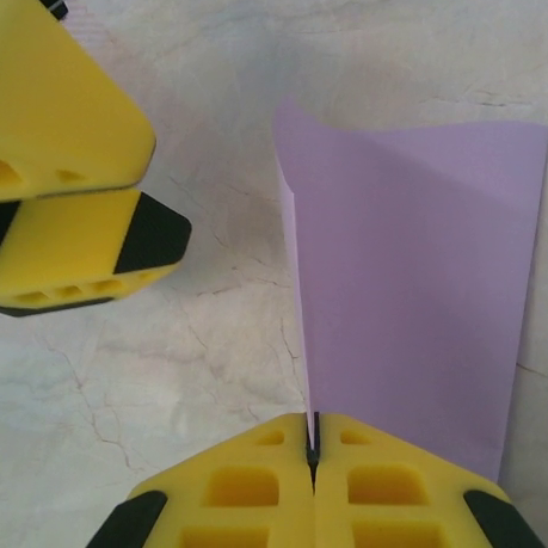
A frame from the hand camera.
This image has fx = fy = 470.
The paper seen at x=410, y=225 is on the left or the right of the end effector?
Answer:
Aligning the TCP with the paper seen at x=410, y=225 requires a shift to the right.
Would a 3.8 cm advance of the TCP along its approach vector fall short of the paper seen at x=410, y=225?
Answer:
yep
